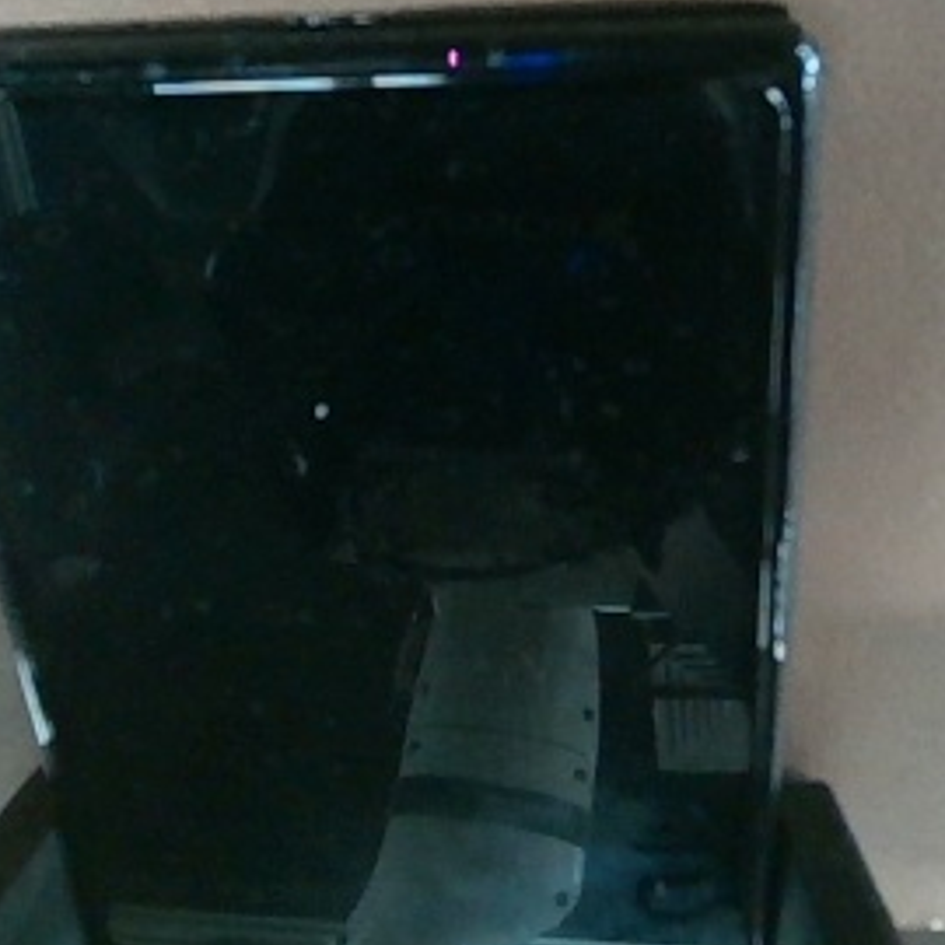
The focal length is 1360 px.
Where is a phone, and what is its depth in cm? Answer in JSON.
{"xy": [365, 337], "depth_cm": 10.9}
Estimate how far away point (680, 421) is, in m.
0.112
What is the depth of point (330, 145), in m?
0.103
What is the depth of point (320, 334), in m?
0.109
